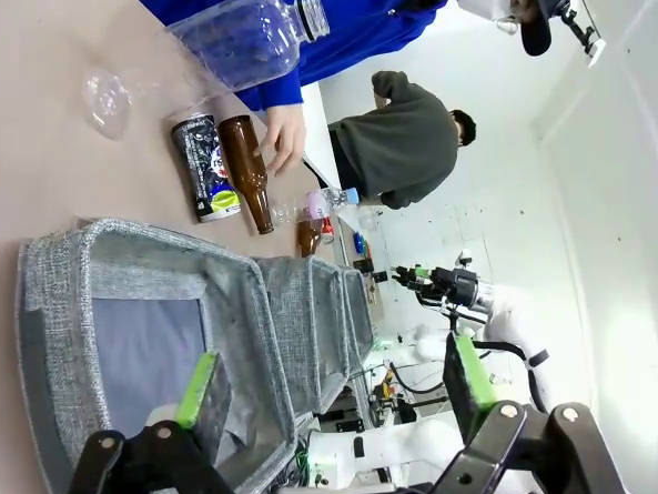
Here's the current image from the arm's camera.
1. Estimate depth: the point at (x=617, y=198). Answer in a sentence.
Looking through the camera, the point at (x=617, y=198) is about 95.2 inches away.
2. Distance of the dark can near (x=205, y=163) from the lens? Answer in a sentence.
Relative to the camera, the dark can near (x=205, y=163) sits at a depth of 18.0 inches.
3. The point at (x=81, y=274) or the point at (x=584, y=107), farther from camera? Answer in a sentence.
For the point at (x=81, y=274) versus the point at (x=584, y=107), the deeper object is the point at (x=584, y=107).
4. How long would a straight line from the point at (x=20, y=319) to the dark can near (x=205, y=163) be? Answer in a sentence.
The distance from the point at (x=20, y=319) to the dark can near (x=205, y=163) is 11.8 inches.
